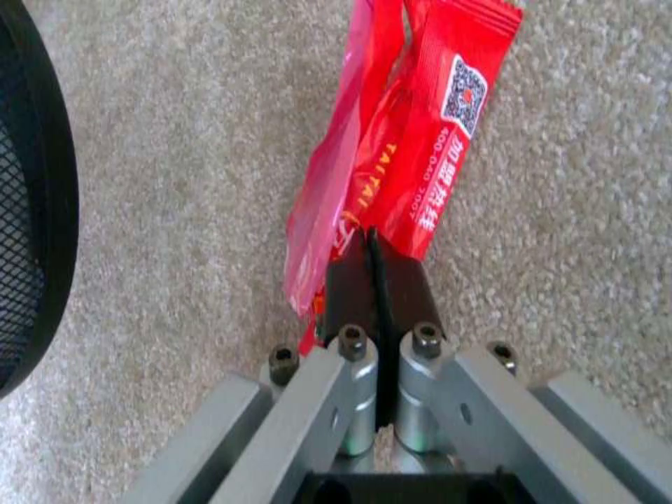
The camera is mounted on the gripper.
closer: the spot at pixel (117, 260) or the red wrapper at pixel (391, 141) = red wrapper at pixel (391, 141)
the spot at pixel (379, 119) depth from viewpoint (meters) = 0.141
depth to the spot at pixel (554, 150) (meters) = 0.139
est. distance the red wrapper at pixel (391, 141) to the spot at pixel (554, 150) (meters) = 0.068
nearest pick (the spot at pixel (477, 383), the spot at pixel (529, 271)) = spot at pixel (477, 383)
Euclidean distance the spot at pixel (477, 383) to the spot at pixel (371, 152) (meters) = 0.087
